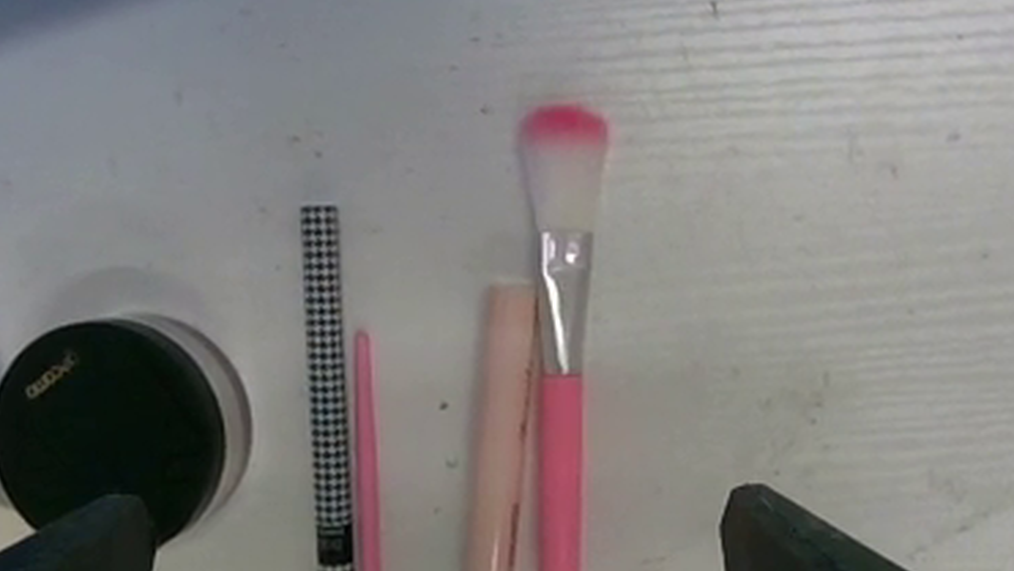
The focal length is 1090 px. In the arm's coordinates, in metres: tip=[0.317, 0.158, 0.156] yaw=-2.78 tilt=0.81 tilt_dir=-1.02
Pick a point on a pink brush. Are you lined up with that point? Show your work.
Pink brush: at (558, 392)
Going straight down, the gripper lands at: (555, 407)
Gap right in the picture ~ 0.000 m
Gap up in the picture ~ 0.004 m
Picture right, in the arm's axes = (cos(yaw), sin(yaw)) = (cos(-2.78), sin(-2.78)) = (-0.935, -0.354)
Picture up, in the arm's axes = (-sin(yaw), cos(yaw)) = (0.354, -0.935)
Move = gap right * picture right + gap up * picture up = 0.000 * (-0.935, -0.354) + 0.004 * (0.354, -0.935) = (0.001, -0.004) m
Goal = tip + move = (0.317, 0.158) + (0.001, -0.004) = (0.318, 0.154) m
Length of the move = sqrt(0.001**2 + (-0.004)**2) = 0.004 m
Lined up (within 0.02 m)? 0.004 < 0.02, so yes
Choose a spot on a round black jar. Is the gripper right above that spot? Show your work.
Round black jar: at (113, 424)
Going straight down, the gripper lands at: (555, 407)
Gap right in the picture ~ -0.109 m
Gap up in the picture ~ -0.003 m
Picture right, in the arm's axes = (cos(yaw), sin(yaw)) = (cos(-2.78), sin(-2.78)) = (-0.935, -0.354)
Picture up, in the arm's axes = (-sin(yaw), cos(yaw)) = (0.354, -0.935)
Move = gap right * picture right + gap up * picture up = -0.109 * (-0.935, -0.354) + (-0.003) * (0.354, -0.935) = (0.101, 0.041) m
Goal = tip + move = (0.317, 0.158) + (0.101, 0.041) = (0.418, 0.199) m
Length of the move = sqrt(0.101**2 + 0.041**2) = 0.109 m
Lined up (within 0.02 m)? 0.109 >= 0.02, so no
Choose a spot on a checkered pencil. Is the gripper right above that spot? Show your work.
Checkered pencil: at (323, 446)
Going straight down, the gripper lands at: (555, 407)
Gap right in the picture ~ -0.061 m
Gap up in the picture ~ -0.010 m
Picture right, in the arm's axes = (cos(yaw), sin(yaw)) = (cos(-2.78), sin(-2.78)) = (-0.935, -0.354)
Picture up, in the arm's axes = (-sin(yaw), cos(yaw)) = (0.354, -0.935)
Move = gap right * picture right + gap up * picture up = -0.061 * (-0.935, -0.354) + (-0.010) * (0.354, -0.935) = (0.053, 0.031) m
Goal = tip + move = (0.317, 0.158) + (0.053, 0.031) = (0.370, 0.189) m
Length of the move = sqrt(0.053**2 + 0.031**2) = 0.061 m
Lined up (within 0.02 m)? 0.061 >= 0.02, so no
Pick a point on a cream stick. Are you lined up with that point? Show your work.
Cream stick: at (487, 528)
Going straight down, the gripper lands at: (555, 407)
Gap right in the picture ~ -0.018 m
Gap up in the picture ~ -0.032 m
Picture right, in the arm's axes = (cos(yaw), sin(yaw)) = (cos(-2.78), sin(-2.78)) = (-0.935, -0.354)
Picture up, in the arm's axes = (-sin(yaw), cos(yaw)) = (0.354, -0.935)
Move = gap right * picture right + gap up * picture up = -0.018 * (-0.935, -0.354) + (-0.032) * (0.354, -0.935) = (0.006, 0.036) m
Goal = tip + move = (0.317, 0.158) + (0.006, 0.036) = (0.323, 0.194) m
Length of the move = sqrt(0.006**2 + 0.036**2) = 0.036 m
Lined up (within 0.02 m)? 0.036 >= 0.02, so no
